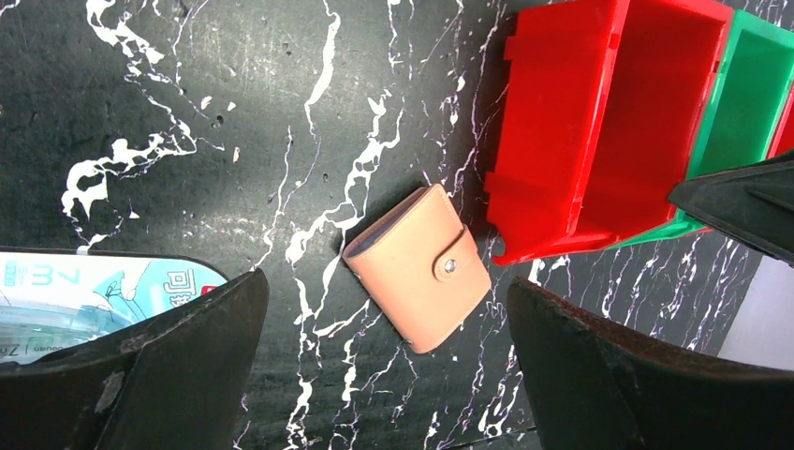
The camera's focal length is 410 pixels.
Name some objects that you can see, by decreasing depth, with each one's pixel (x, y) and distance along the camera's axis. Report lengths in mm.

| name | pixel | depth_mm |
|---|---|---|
| red plastic bin | [607, 100] | 289 |
| green plastic bin | [755, 78] | 280 |
| peach leather wallet | [423, 268] | 268 |

